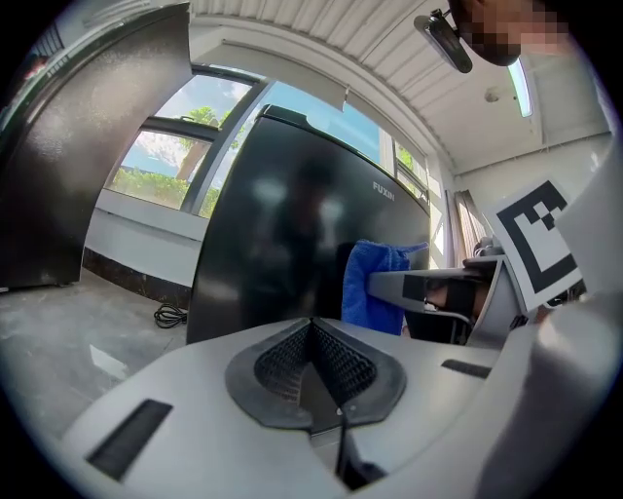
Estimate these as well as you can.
Operator: Could you check if the cloth at [359, 281] is closer to the camera than 0.1 metres?
A) No
B) Yes
Robot: A)
Operator: Camera distance of the point at [307, 131]?
A) 0.169 metres
B) 0.118 metres
Robot: A)
Operator: What is the distance between the camera and the point at [411, 162]?
A) 2.017 metres
B) 0.945 metres
C) 4.302 metres
Robot: A)
Operator: Depth-wise, the point at [186, 238] or the point at [365, 295]: which comes first?
A) the point at [365, 295]
B) the point at [186, 238]
Robot: A)
